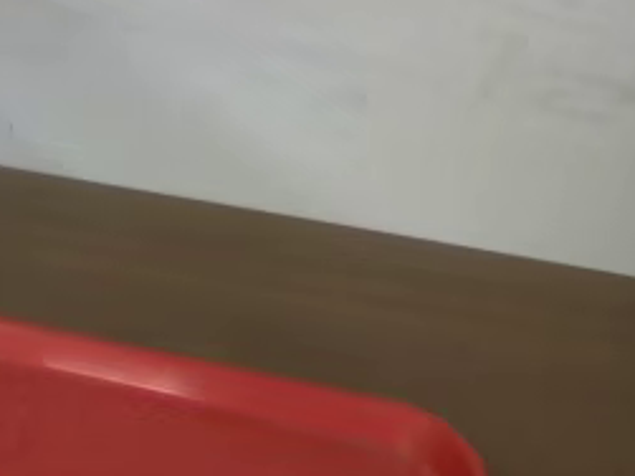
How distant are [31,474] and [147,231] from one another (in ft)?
0.870

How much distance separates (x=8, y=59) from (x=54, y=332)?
0.294m

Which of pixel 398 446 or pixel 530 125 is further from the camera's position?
pixel 530 125

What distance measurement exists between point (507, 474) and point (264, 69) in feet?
1.135

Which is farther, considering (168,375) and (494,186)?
(494,186)

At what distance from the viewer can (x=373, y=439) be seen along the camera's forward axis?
0.390 metres

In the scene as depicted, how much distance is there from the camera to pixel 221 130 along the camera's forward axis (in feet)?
2.062

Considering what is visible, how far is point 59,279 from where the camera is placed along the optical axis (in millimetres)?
511

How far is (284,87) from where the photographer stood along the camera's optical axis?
0.606m

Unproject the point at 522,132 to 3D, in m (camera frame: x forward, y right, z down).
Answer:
(0.586, 0.147, -0.074)

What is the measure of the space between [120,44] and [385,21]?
7.65 inches

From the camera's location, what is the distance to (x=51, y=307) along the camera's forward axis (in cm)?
48.2

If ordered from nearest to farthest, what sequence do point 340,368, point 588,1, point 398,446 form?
point 398,446
point 340,368
point 588,1

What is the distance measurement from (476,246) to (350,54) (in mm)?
171

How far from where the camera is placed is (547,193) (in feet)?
1.970

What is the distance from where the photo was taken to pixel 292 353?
462 mm

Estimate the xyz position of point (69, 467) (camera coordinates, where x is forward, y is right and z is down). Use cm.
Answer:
(35.3, -10.7, 9.9)

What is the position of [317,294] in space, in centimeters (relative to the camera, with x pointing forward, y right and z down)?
(52.9, 0.1, 3.7)

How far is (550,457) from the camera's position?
398 mm

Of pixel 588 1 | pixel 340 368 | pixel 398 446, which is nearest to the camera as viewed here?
pixel 398 446

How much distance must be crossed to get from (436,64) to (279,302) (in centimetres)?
20.4

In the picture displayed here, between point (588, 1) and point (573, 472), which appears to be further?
point (588, 1)

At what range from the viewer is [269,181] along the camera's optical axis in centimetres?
63.7
